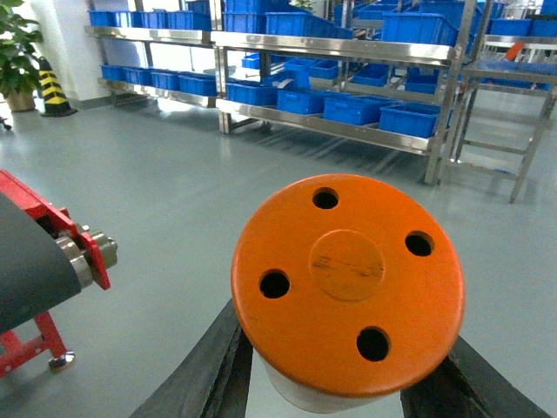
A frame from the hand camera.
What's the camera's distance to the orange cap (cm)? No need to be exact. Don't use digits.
six centimetres
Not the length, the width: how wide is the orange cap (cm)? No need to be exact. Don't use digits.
four centimetres
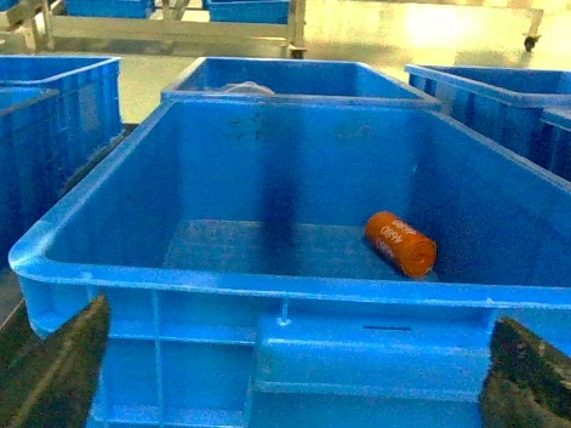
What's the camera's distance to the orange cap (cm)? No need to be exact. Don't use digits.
fifty centimetres
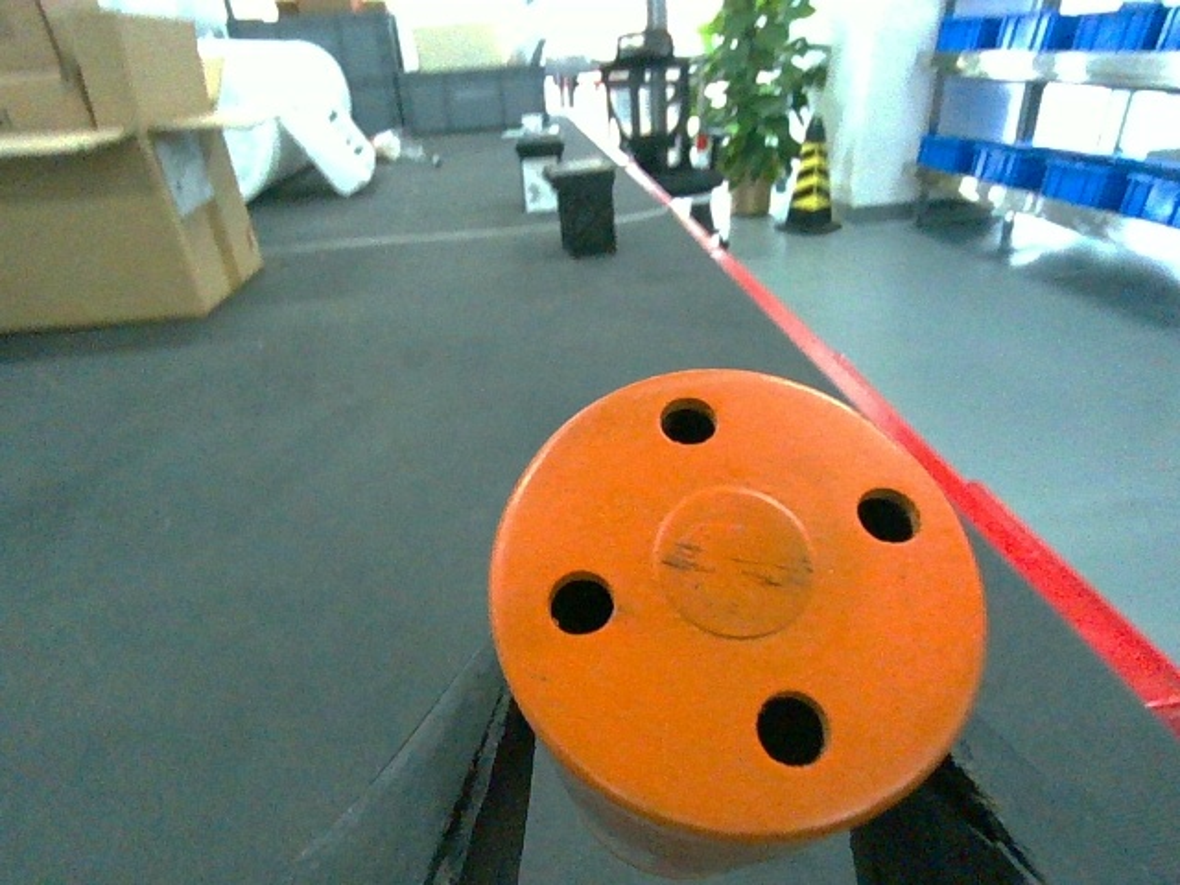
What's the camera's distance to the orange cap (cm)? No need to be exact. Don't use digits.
six centimetres
